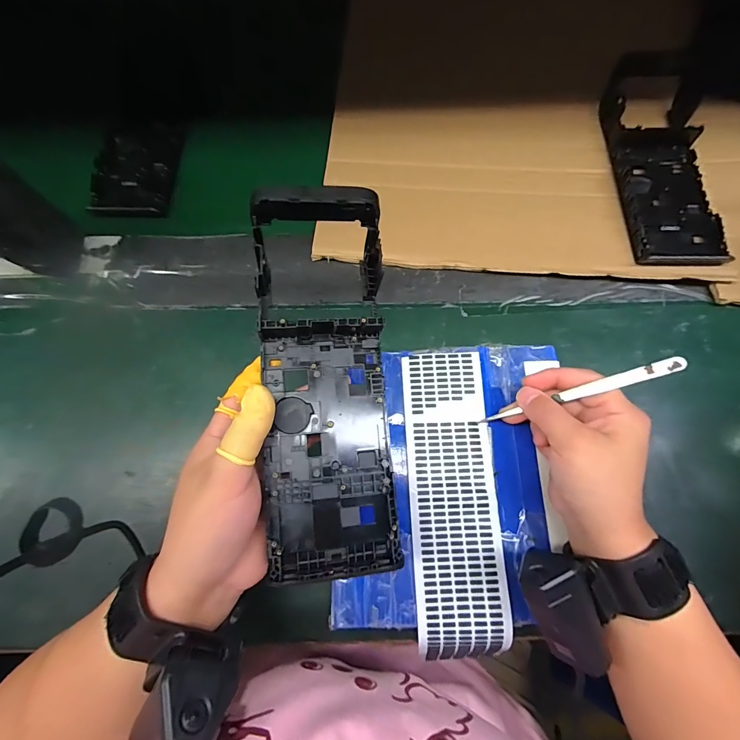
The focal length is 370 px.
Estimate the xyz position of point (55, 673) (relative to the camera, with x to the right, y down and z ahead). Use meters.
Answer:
(-0.178, 0.172, 0.211)

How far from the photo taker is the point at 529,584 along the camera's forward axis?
0.717ft

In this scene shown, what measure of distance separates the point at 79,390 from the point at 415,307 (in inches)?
11.95

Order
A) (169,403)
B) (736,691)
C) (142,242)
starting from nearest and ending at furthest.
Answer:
(736,691), (169,403), (142,242)

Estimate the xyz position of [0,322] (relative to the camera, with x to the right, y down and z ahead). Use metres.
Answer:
(-0.332, -0.043, 0.335)

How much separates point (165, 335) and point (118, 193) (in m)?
0.176

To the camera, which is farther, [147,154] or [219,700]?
[147,154]

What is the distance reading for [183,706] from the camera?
0.507ft

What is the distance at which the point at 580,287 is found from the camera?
340 mm

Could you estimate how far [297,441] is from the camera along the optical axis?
22.0 cm

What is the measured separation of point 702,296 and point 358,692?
1.373 ft

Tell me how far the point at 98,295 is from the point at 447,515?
359 millimetres

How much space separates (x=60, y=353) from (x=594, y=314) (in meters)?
0.480

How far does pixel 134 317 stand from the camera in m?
0.334

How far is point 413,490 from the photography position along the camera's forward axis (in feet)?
0.928

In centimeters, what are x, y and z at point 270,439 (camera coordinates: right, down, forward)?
(-5.8, 4.0, 21.8)

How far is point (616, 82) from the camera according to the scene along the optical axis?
0.379 meters

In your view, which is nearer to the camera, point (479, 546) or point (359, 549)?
point (359, 549)

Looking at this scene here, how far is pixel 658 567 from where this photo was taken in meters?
0.210

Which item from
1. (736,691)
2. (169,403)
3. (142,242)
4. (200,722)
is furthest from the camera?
(142,242)

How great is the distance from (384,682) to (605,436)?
8.41 inches

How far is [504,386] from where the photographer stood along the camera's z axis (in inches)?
12.14

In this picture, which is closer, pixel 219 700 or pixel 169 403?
pixel 219 700
